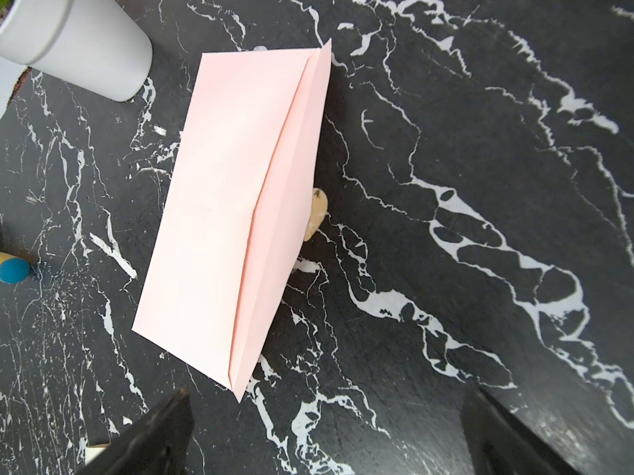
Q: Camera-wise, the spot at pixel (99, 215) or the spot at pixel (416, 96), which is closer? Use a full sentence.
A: Of the spot at pixel (99, 215) and the spot at pixel (416, 96), the camera is closer to the spot at pixel (416, 96).
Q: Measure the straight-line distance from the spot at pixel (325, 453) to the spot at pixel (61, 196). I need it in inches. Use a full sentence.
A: The Euclidean distance from the spot at pixel (325, 453) to the spot at pixel (61, 196) measures 14 in.
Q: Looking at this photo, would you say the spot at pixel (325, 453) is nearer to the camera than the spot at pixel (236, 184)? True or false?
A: true
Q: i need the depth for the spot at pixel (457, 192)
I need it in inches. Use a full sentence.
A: The camera sees the spot at pixel (457, 192) at a depth of 6 in.
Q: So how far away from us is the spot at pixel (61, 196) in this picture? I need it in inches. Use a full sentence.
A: The distance from the camera to the spot at pixel (61, 196) is 12 in.
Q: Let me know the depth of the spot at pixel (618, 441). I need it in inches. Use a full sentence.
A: The image puts the spot at pixel (618, 441) at a depth of 4 in.
